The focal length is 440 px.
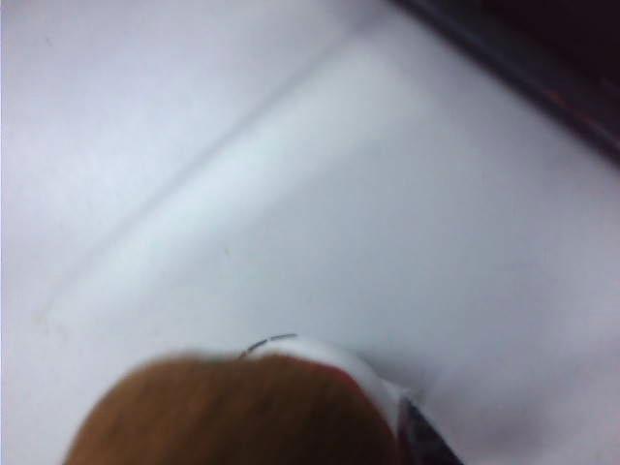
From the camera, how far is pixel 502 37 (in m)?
0.121

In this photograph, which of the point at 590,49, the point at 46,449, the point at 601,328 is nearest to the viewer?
the point at 590,49

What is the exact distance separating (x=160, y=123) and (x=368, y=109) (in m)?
0.076

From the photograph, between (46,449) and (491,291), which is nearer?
(491,291)

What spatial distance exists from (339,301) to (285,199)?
40 mm

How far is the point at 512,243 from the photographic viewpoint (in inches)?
5.50

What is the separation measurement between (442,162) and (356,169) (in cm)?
2.8

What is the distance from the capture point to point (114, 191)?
16.5 centimetres

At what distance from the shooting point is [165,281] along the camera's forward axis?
16.0cm

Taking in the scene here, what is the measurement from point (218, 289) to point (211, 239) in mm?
18

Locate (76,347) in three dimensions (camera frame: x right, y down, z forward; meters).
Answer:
(-0.090, 0.043, 0.166)

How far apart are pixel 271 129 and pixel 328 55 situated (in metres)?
0.032

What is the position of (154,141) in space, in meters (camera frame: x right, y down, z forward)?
(-0.059, -0.033, 0.163)

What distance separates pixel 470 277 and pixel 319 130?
0.230ft

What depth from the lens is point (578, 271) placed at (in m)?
0.136

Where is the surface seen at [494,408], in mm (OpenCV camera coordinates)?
(56, 56, 139)

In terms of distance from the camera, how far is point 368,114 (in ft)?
0.490

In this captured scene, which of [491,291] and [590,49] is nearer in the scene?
[590,49]

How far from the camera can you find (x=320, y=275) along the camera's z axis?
150 mm

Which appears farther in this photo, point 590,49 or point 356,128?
point 356,128

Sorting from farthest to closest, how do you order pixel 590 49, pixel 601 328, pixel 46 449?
pixel 46 449 → pixel 601 328 → pixel 590 49

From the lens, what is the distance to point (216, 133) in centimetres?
15.9

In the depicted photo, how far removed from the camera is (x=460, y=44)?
0.145m
